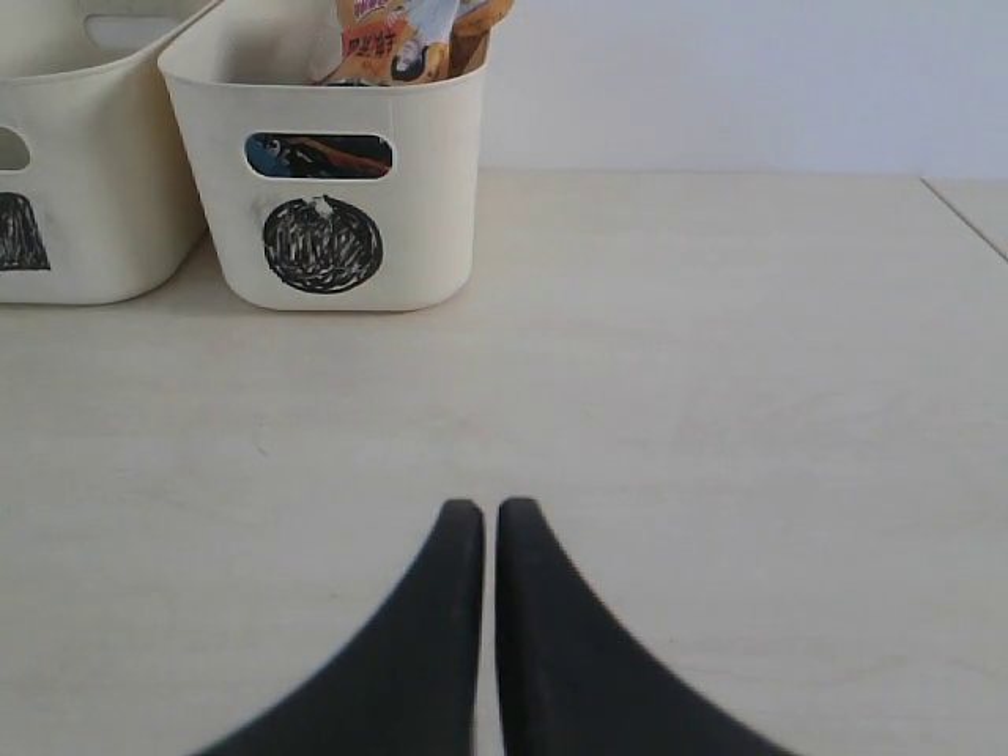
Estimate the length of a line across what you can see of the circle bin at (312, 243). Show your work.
Real size ~ 15.7 cm
Opposite edges: (189, 153), (478, 157)
Size in pixels = sqrt((478 - 189)**2 + (157 - 153)**2) = 289 px
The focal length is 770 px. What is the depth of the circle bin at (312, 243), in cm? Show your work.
Distance from the camera = focal length * real size / size in pixels = 770 * 15.7 / 289 = 41.8 cm
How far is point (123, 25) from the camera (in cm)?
60.2
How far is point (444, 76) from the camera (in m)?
0.460
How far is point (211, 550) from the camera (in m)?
0.330
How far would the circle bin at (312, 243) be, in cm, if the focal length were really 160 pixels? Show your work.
Distance from the camera = focal length * real size / size in pixels = 160 * 15.7 / 289 = 8.7 cm
